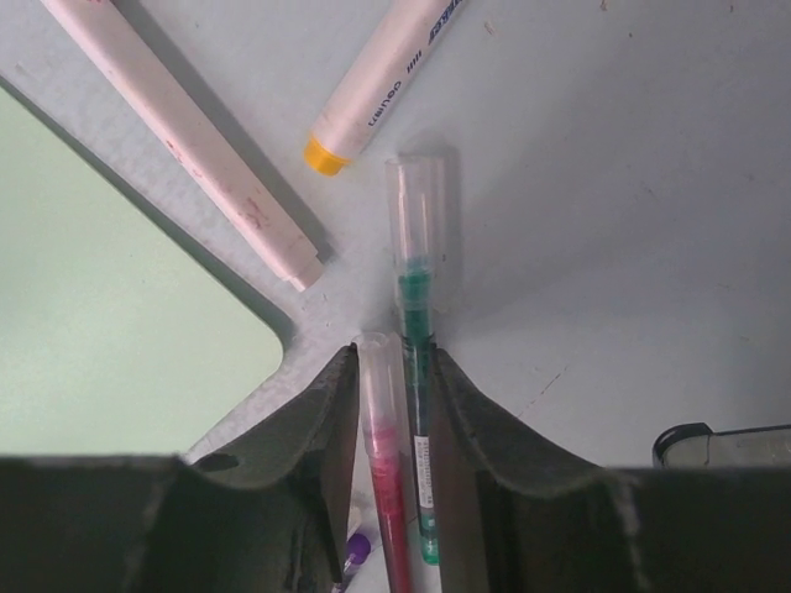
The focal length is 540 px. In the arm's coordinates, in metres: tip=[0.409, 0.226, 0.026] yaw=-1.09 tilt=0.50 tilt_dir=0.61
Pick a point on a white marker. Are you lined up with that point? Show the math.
White marker: at (220, 166)
Where the gripper would land: (394, 342)
Gap right in the image ≈ -0.043 m
Gap up in the image ≈ 0.052 m
Image right, in the arm's axes = (cos(yaw), sin(yaw)) = (cos(-1.09), sin(-1.09)) = (0.462, -0.887)
Image up, in the arm's axes = (-sin(yaw), cos(yaw)) = (0.887, 0.462)
Move = gap right × image right + gap up × image up = -0.043 × (0.462, -0.887) + 0.052 × (0.887, 0.462) = (0.026, 0.062) m
Goal = tip + move = (0.409, 0.226) + (0.026, 0.062) = (0.435, 0.288) m
Distance to move = √(0.026² + 0.062²) = 0.067 m
Lined up (within 0.02 m)? 0.067 ≥ 0.02, so no
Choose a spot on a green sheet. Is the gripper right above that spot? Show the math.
Green sheet: at (63, 342)
Where the gripper would land: (394, 342)
Gap right in the image ≈ -0.104 m
Gap up in the image ≈ -0.005 m
Image right, in the arm's axes = (cos(yaw), sin(yaw)) = (cos(-1.09), sin(-1.09)) = (0.462, -0.887)
Image up, in the arm's axes = (-sin(yaw), cos(yaw)) = (0.887, 0.462)
Move = gap right × image right + gap up × image up = -0.104 × (0.462, -0.887) + (-0.005) × (0.887, 0.462) = (-0.052, 0.090) m
Goal = tip + move = (0.409, 0.226) + (-0.052, 0.090) = (0.357, 0.316) m
Distance to move = √((-0.052)² + 0.090²) = 0.104 m
Lined up (within 0.02 m)? 0.104 ≥ 0.02, so no
